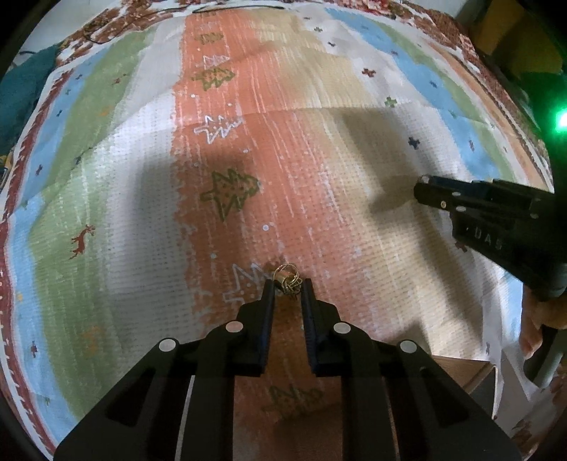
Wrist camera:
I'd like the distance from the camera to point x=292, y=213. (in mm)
Around 148 mm.
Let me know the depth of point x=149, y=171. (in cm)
Roughly 14.3 cm.
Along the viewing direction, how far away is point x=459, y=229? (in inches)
3.6 in or so.
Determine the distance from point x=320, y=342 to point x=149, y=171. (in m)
I get 0.167 m.
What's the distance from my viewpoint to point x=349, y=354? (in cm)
6.3 cm from the camera.
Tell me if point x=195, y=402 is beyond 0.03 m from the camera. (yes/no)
yes
